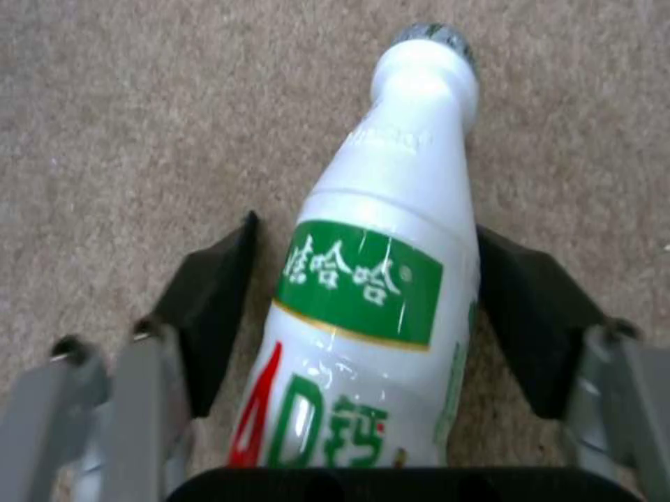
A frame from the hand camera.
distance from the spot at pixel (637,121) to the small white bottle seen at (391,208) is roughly 12 centimetres
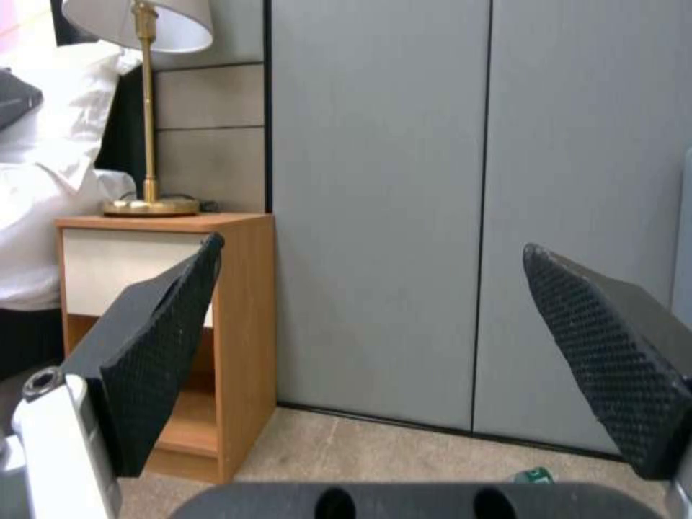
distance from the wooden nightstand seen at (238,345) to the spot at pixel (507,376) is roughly 65 centimetres
